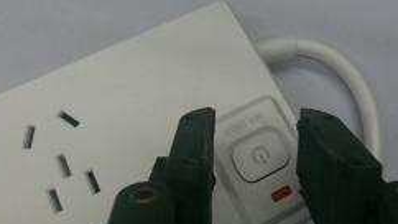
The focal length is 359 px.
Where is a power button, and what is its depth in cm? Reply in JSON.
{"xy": [254, 159], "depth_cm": 11.5}
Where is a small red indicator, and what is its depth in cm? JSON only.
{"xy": [278, 194], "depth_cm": 11.2}
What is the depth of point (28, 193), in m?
0.112
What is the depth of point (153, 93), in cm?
12.3
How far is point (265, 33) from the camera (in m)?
0.161
